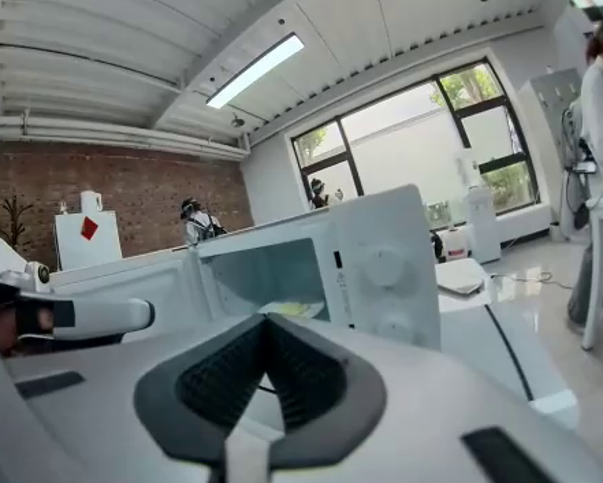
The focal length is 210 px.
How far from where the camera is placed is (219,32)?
1.089 metres

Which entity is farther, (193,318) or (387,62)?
(387,62)

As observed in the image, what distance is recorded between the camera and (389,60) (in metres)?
1.974

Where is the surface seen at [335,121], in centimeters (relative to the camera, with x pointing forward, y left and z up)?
(274.0, -55.1, 174.1)

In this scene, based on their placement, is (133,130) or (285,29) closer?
(285,29)

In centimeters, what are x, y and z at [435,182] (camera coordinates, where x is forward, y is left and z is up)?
(243.4, -175.3, 70.3)

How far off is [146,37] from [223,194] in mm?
2321

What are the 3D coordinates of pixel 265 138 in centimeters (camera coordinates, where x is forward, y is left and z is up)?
(308.6, 55.2, 168.1)

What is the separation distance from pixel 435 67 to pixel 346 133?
4.898 ft

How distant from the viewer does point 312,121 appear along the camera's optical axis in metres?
2.724

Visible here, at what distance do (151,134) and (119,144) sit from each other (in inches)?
15.38

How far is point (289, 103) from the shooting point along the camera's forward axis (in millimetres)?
2527

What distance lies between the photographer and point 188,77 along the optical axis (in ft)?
4.479

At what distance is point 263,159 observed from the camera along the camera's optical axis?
10.478 ft

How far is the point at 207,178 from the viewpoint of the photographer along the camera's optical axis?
108.38 inches

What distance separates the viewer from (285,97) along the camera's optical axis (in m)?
2.359

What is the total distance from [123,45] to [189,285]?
198.8cm

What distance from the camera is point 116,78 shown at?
1.053 meters

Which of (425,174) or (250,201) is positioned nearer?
(425,174)

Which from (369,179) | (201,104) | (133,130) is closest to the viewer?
(133,130)

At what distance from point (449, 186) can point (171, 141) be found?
3528mm

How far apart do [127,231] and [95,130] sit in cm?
112.2

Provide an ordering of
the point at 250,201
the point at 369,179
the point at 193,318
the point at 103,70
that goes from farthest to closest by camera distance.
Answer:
the point at 250,201, the point at 369,179, the point at 103,70, the point at 193,318
